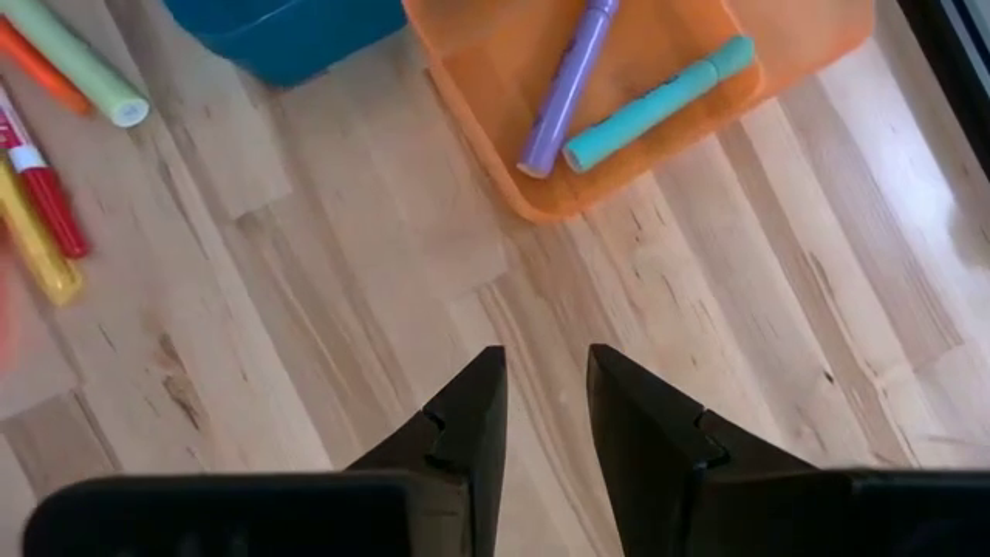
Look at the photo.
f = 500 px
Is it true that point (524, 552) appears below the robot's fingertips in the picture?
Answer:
Yes.
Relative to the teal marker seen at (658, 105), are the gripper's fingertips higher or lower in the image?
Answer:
Lower.
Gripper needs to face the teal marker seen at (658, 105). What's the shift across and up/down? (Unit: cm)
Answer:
Right by 7 cm, then up by 5 cm.
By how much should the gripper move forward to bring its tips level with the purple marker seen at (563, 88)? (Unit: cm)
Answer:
About 19 cm.
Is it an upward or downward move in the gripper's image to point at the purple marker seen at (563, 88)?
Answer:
Up.
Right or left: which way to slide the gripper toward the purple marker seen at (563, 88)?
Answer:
Right.
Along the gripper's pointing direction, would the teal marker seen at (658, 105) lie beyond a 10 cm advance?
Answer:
Yes.
